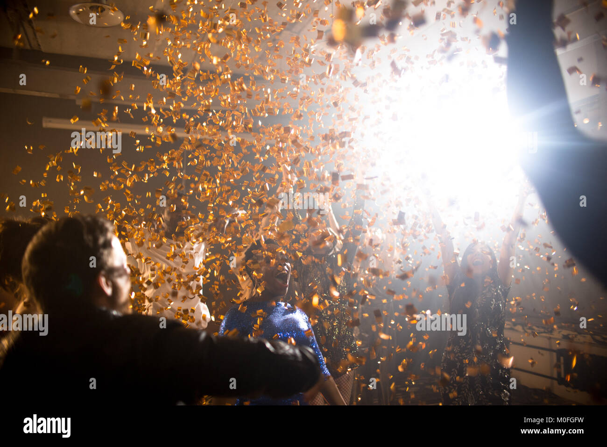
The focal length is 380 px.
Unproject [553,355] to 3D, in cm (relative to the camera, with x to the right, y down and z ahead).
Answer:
(277, 146, 425)

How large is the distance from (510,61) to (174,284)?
98.0 inches

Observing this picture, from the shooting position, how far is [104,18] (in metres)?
3.28

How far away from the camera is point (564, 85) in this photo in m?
1.74

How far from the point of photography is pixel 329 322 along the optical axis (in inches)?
109

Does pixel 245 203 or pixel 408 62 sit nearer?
pixel 408 62

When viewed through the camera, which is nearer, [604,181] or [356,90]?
[604,181]

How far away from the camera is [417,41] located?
4137 millimetres

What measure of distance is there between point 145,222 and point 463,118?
115 inches

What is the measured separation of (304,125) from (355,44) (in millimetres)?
3256

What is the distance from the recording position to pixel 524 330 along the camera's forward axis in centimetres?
521

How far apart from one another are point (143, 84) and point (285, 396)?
17.2 ft

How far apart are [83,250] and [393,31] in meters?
3.02

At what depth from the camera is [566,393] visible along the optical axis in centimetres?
403

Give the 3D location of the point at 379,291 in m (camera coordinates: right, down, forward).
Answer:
(0.72, 0.64, 3.65)

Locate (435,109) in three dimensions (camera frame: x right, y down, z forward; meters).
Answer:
(1.26, -1.09, 3.66)

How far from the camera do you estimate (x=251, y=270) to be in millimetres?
2186

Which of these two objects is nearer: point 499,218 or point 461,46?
point 461,46

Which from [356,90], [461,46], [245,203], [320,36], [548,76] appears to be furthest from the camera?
[245,203]

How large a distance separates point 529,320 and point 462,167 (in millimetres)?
3272

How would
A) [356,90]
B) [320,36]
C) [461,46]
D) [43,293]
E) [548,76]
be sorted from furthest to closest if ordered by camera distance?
[356,90] → [461,46] → [320,36] → [548,76] → [43,293]

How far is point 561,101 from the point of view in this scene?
1699mm

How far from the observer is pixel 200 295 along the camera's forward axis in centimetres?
297
